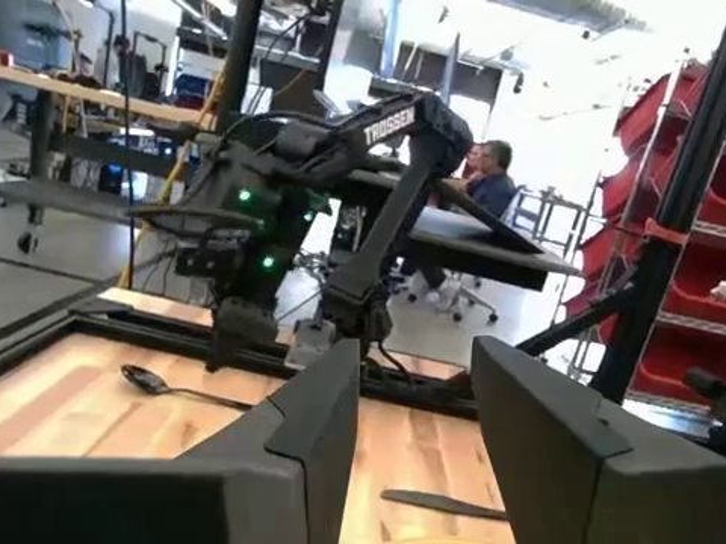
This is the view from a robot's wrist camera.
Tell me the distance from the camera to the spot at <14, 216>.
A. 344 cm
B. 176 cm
A
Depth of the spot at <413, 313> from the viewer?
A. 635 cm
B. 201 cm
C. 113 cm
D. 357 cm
D
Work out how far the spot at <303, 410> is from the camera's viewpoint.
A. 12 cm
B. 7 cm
B
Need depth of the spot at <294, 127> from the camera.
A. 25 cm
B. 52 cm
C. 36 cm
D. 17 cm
B
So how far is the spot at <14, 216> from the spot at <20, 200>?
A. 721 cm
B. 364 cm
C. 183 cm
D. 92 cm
D
